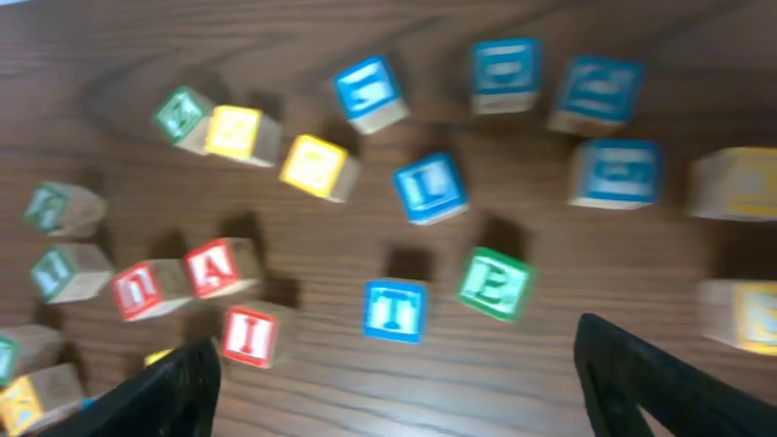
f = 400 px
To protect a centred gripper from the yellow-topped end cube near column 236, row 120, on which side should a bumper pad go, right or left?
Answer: left
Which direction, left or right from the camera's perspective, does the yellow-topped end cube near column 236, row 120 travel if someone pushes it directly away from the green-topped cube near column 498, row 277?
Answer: left
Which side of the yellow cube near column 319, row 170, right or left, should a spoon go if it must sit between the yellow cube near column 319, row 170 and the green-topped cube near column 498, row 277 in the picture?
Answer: right
